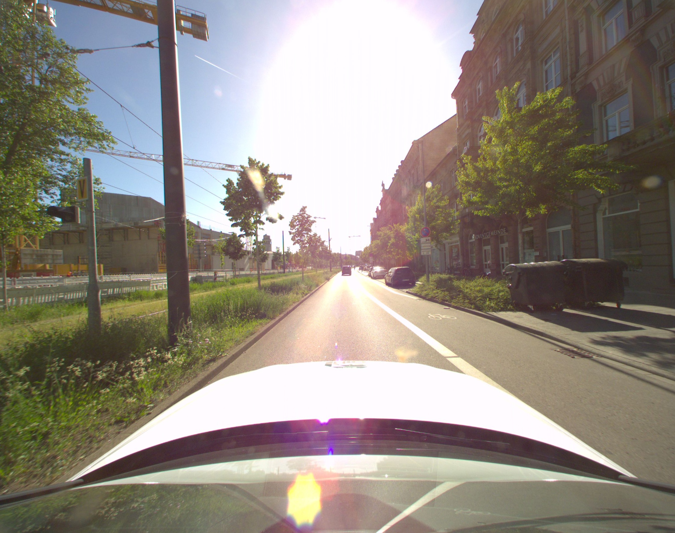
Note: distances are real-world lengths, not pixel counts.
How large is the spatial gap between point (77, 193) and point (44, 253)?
126 feet

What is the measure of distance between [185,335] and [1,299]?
40.1 ft

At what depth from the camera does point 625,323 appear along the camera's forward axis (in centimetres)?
555

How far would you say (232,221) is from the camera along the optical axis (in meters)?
10.2

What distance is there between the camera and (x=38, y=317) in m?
9.21

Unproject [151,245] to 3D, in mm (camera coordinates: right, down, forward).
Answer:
(-33829, -3416, 44759)

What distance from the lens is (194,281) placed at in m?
23.3

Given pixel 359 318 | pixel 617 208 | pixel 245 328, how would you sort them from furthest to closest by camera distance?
pixel 617 208
pixel 359 318
pixel 245 328

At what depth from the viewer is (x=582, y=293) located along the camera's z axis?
724cm

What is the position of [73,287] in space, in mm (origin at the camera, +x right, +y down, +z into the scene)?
(-13612, 1123, 12790)

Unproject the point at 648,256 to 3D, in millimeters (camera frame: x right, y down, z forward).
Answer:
(11191, -298, 9217)

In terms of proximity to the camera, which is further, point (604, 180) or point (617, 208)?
point (617, 208)

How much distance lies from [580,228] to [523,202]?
5.57 metres

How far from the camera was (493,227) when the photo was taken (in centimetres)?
1869

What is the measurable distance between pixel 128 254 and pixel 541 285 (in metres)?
58.3

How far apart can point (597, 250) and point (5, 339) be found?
2049 centimetres

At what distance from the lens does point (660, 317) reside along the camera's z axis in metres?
5.83

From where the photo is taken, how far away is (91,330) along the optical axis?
4.41 metres

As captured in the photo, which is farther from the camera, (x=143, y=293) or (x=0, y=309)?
(x=143, y=293)

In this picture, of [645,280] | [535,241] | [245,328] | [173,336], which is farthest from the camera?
[535,241]

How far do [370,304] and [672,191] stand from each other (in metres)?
11.1

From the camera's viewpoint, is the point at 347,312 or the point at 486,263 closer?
the point at 347,312

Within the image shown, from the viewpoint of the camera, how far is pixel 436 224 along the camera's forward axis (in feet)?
59.6
